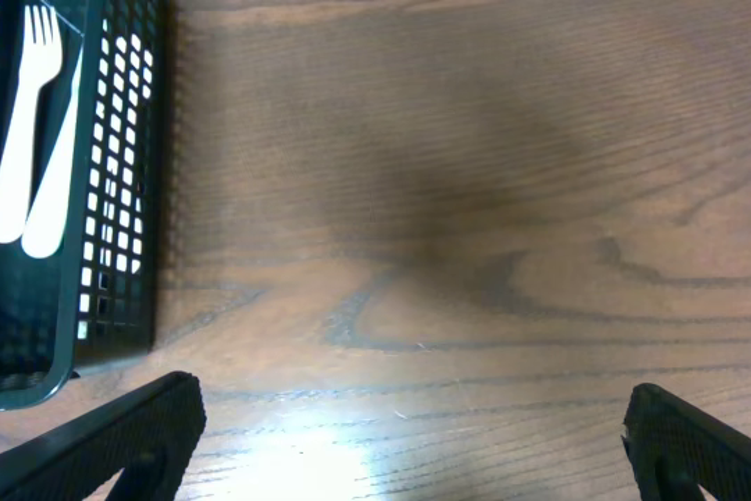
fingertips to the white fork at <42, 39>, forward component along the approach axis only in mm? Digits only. 264
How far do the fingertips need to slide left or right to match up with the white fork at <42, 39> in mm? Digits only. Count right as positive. -254
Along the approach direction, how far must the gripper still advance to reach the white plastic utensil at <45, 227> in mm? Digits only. 185
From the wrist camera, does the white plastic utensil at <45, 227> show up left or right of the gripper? left
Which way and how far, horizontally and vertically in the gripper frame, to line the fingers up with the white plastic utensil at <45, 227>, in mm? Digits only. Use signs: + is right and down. (-229, 33)
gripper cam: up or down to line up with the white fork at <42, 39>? up
